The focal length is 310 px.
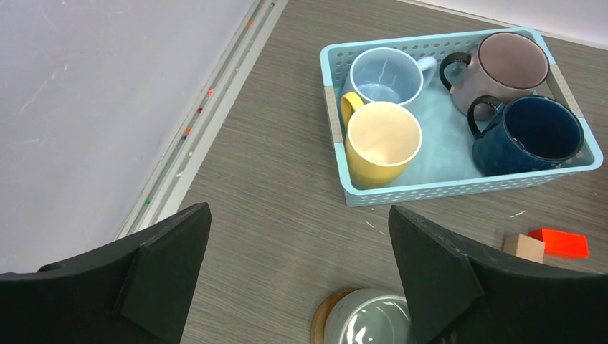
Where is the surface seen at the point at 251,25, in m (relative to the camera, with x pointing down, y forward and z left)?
(-0.276, 0.578, 0.099)

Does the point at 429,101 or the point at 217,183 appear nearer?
the point at 217,183

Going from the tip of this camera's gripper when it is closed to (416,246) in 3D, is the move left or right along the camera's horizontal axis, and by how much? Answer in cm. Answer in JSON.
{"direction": "right", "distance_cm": 4.5}

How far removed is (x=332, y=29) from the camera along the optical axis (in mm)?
527

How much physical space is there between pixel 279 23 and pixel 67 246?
455mm

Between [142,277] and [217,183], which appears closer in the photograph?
[142,277]

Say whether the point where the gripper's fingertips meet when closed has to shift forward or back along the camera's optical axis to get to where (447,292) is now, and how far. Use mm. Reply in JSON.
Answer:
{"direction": "back", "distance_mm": 60}

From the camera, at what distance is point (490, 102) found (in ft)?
1.241

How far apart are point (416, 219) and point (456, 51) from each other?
0.401 metres

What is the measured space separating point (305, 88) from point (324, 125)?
0.234 feet

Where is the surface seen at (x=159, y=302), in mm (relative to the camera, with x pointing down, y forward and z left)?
(41, 98, 46)

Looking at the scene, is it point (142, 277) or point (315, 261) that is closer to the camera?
point (142, 277)

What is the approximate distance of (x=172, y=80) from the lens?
0.459 meters

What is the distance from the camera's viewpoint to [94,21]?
1.017 feet

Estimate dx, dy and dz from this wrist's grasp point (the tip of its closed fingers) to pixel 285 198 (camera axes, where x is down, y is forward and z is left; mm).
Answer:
(16, 267, 22)

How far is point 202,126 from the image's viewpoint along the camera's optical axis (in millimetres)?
470

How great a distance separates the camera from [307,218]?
0.406 metres

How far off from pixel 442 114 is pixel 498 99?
87 mm

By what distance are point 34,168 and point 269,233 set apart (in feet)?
0.837

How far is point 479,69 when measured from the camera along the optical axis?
38.5 centimetres

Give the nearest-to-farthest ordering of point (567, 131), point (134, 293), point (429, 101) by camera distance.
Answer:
point (134, 293) < point (567, 131) < point (429, 101)

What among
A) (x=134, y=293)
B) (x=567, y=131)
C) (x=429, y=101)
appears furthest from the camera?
(x=429, y=101)

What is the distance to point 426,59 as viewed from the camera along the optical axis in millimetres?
399

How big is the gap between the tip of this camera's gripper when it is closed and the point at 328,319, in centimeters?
22.0

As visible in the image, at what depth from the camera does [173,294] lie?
108 mm

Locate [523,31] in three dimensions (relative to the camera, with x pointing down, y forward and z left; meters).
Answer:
(-0.189, 0.411, -0.295)

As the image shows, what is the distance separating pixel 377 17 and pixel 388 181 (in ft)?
1.085
